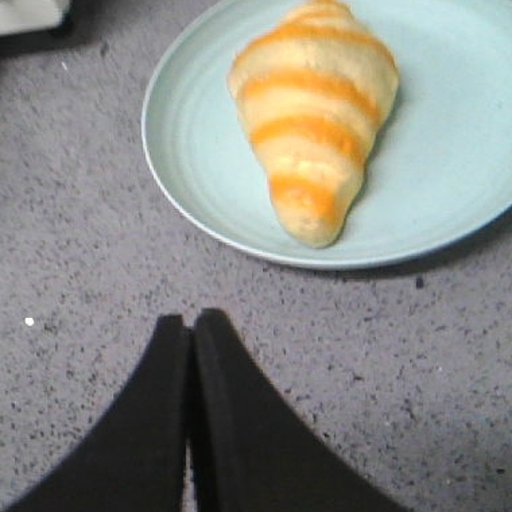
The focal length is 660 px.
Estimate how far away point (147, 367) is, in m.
0.093
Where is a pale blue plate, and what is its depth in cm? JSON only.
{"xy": [464, 143], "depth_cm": 31.5}
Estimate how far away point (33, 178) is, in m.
0.372
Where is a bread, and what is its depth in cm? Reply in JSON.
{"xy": [314, 109], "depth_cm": 30.0}
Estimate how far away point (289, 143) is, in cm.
30.0
